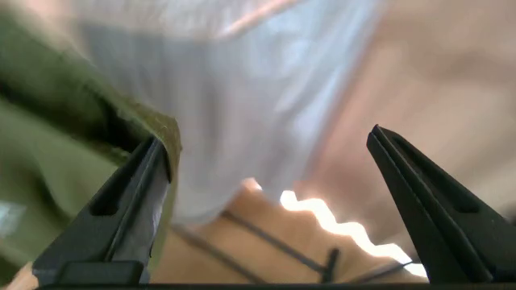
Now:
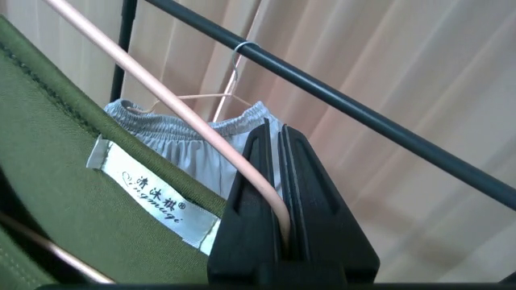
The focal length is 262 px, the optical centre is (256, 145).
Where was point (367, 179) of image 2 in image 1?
[471, 13]
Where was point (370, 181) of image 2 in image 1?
[475, 16]
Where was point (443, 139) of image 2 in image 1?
out of view
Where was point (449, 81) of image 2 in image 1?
out of view
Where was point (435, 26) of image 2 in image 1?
out of view
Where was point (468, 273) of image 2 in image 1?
out of view
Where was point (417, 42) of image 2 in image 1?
out of view
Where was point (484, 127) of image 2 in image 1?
out of view
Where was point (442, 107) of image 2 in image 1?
out of view
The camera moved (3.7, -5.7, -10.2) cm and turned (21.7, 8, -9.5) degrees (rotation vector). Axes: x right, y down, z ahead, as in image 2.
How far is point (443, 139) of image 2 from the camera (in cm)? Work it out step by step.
Same point in image 1: out of view, so can't triangulate
Depth by eye ≈ 47.9 cm
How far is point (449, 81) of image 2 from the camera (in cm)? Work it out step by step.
Same point in image 1: out of view, so can't triangulate
Depth by eye ≈ 44.2 cm
